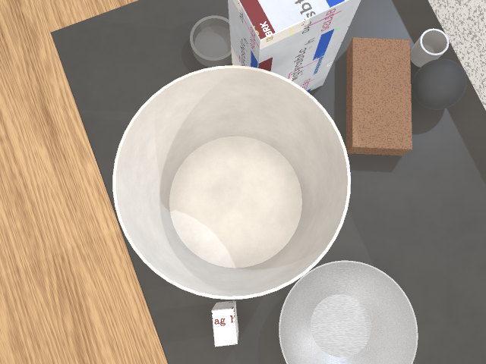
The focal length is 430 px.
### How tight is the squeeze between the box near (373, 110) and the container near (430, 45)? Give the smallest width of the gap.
About 1.1 centimetres

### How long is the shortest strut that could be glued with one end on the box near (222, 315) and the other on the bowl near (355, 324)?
About 4.8 centimetres

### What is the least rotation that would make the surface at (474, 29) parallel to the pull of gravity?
About 0 deg

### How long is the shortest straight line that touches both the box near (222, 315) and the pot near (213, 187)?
About 2.7 centimetres

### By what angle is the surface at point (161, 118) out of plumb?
About 5 deg

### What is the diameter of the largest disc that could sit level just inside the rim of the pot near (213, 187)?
About 21.7 centimetres

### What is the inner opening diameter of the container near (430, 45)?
About 3.3 centimetres

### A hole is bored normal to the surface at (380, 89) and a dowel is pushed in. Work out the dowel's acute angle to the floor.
About 90 deg

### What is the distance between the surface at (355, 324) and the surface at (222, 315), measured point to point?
About 18.2 centimetres

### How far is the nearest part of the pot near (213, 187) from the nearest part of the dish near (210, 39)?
About 9.6 centimetres

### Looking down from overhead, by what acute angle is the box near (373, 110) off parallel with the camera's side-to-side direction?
About 87 deg

